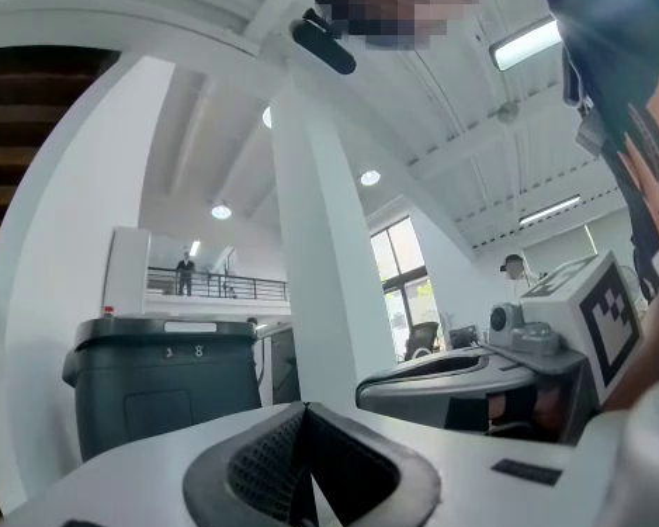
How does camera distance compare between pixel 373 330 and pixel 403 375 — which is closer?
pixel 403 375

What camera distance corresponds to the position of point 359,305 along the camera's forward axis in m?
0.564

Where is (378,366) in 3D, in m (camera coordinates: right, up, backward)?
(0.138, -0.271, -0.522)

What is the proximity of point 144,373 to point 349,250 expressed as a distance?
2.062ft

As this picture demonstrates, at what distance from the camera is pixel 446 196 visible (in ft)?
8.602

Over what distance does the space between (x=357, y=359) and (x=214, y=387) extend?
1.294 ft

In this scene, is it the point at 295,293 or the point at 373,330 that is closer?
the point at 373,330

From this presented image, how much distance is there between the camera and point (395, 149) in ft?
5.959

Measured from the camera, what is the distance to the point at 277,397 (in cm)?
87.5

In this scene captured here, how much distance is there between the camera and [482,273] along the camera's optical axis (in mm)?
4472

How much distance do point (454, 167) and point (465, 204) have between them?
2.769 feet

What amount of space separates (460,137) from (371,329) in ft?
7.246

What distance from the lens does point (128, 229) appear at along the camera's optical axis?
112.6cm

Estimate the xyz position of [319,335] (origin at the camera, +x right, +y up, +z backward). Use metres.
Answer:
(-0.027, -0.210, -0.596)

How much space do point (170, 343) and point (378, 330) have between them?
55.5 cm

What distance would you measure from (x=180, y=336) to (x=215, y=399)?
7.86 inches

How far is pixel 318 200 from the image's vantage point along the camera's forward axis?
0.719 m

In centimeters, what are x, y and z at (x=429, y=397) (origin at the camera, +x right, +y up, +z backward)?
(5.5, -6.8, -9.4)

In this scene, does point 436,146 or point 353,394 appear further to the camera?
point 436,146

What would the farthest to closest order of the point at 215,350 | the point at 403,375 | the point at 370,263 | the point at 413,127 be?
the point at 413,127 > the point at 370,263 > the point at 215,350 > the point at 403,375

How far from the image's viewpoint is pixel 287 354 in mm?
909

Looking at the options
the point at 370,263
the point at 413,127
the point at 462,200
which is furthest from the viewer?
the point at 462,200

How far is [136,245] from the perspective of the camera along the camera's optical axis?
45.00 inches
